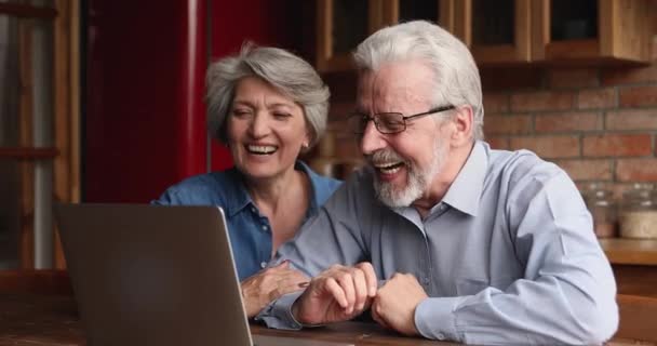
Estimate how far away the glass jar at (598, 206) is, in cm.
367.4
